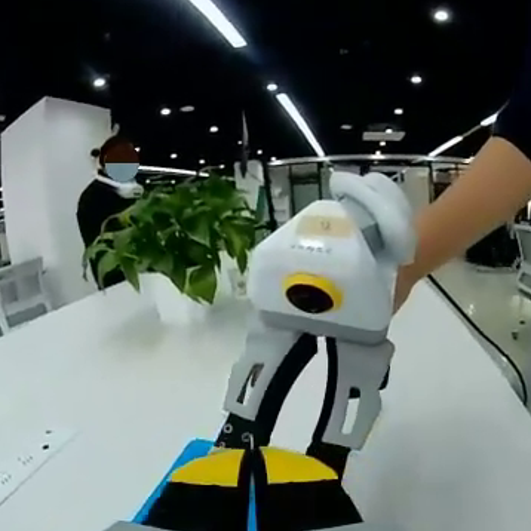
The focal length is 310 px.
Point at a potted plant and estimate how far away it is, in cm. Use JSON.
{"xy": [177, 235], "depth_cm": 58.5}
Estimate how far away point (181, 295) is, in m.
0.682
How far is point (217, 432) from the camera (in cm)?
33.9
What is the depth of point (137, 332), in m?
0.674
